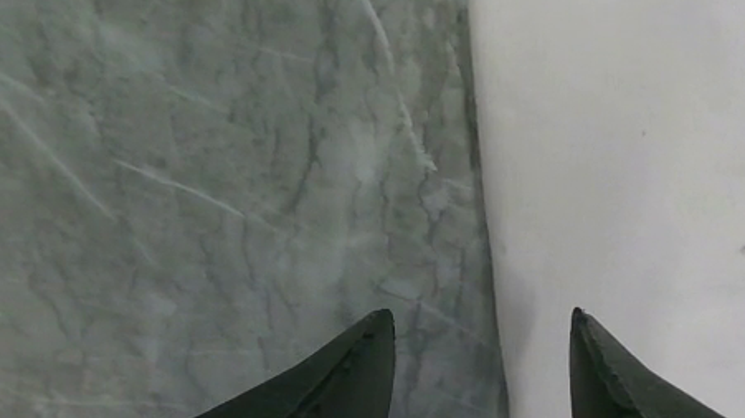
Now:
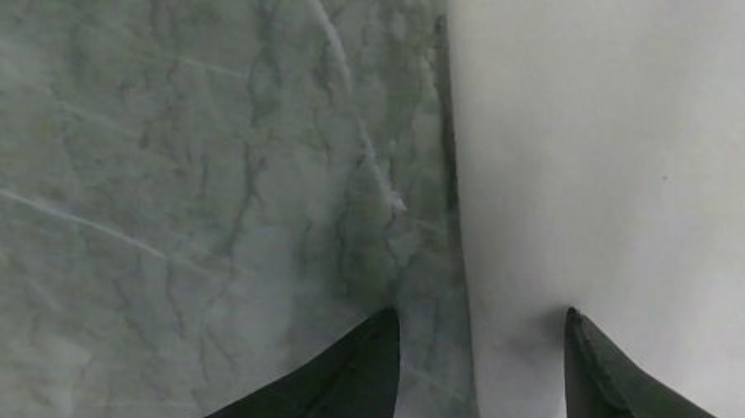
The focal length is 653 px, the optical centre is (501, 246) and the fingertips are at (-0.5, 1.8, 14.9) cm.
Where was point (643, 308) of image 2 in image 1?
[636, 251]
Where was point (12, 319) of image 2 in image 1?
[116, 274]
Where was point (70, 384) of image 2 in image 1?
[157, 334]
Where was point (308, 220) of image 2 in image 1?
[358, 181]
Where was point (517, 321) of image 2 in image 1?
[532, 270]
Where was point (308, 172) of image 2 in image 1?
[358, 140]
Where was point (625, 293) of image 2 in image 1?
[619, 238]
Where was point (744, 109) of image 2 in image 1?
[701, 76]
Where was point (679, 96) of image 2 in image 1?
[649, 66]
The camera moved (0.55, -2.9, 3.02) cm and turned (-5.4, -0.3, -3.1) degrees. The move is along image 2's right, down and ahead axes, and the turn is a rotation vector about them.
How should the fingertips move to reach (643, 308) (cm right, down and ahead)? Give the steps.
Match in image 1: (636, 251)
Lens distortion: small
Corrected for the turn = (636, 251) rotated by (5.4, 0.3, 3.1) degrees = (641, 197)
Shift in y = 197 − 308 = -111 px
Pixels from centre = 197 − 246 = -49 px
Depth = (focal length × move down − pixels from centre × move ahead) / shift = (653 × (-2.9) − (-49) × 3.02) / (-111) = (-1893.7 − (-147.98)) / (-111) = -1745.72 / (-111) = 15.7 cm
Right of the camera = (x − centre x) × depth / focal length = (643 − 501) × 15.7 / 653 = 3.4 cm
Down from the camera = (y − centre y) × depth / focal length = (308 − 246) × 15.7 / 653 = 1.5 cm
From the fingertips = (right, down, depth) − fingertips = (3.4, 1.5, 15.7) − (-0.5, 1.8, 14.9) = (3.9, -0.3, 0.8) cm
Between the fingers? maybe
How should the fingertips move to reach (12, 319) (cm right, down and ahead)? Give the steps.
Match in image 1: (116, 274)
Lens distortion: small
Corrected for the turn = (116, 274) rotated by (5.4, 0.3, 3.1) degrees = (121, 192)
Shift in y = 192 − 319 = -127 px
Pixels from centre = 192 − 246 = -54 px
Depth = (focal length × move down − pixels from centre × move ahead) / shift = (653 × (-2.9) − (-54) × 3.02) / (-127) = (-1893.7 − (-163.08)) / (-127) = -1730.62 / (-127) = 13.6 cm
Right of the camera ≈ -10.4 cm
Down from the camera ≈ 1.6 cm
From the fingertips = (right, down, depth) − fingertips = (-10.4, 1.6, 13.6) − (-0.5, 1.8, 14.9) = (-9.9, -0.2, -1.3) cm
Between the fingers? no
